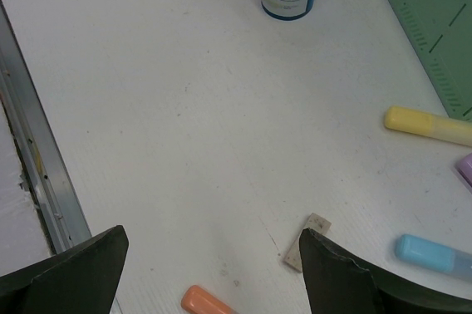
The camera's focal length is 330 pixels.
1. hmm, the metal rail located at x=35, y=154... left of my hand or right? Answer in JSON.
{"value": "left"}
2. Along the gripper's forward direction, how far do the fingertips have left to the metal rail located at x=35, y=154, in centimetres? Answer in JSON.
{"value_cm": 18.5}
